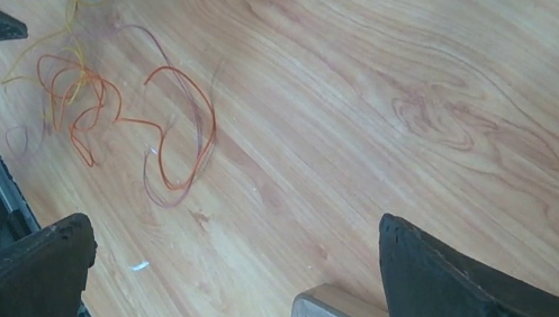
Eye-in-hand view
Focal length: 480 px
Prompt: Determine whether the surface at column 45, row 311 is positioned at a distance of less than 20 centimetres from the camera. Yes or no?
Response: Yes

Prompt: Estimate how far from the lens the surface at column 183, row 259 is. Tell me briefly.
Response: Looks like 37.7 centimetres.

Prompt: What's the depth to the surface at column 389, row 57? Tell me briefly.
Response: I'd say 25.6 centimetres.

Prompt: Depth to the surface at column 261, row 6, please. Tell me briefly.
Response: It's roughly 31.1 centimetres from the lens.

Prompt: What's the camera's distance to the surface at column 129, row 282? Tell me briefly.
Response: Around 43.0 centimetres.

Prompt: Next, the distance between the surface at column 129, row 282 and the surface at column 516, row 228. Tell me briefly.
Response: I'd say 33.1 centimetres.

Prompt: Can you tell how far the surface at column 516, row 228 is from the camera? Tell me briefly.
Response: 22.0 centimetres.

